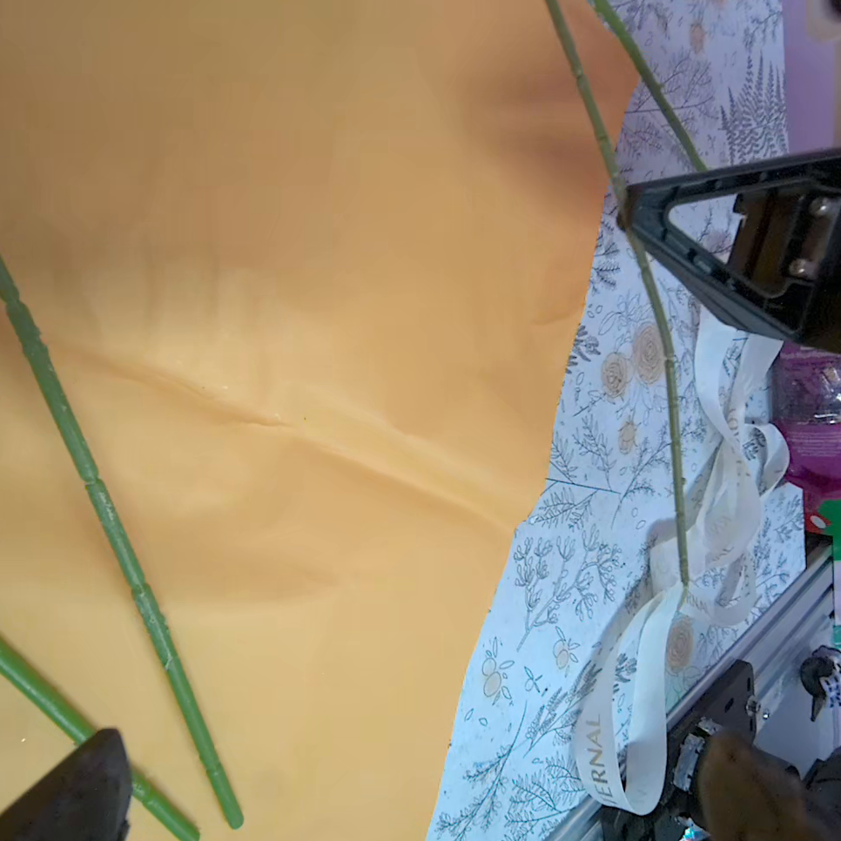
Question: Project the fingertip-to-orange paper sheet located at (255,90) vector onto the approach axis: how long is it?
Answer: 180 millimetres.

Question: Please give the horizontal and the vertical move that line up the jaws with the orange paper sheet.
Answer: 57 millimetres left, 94 millimetres up.

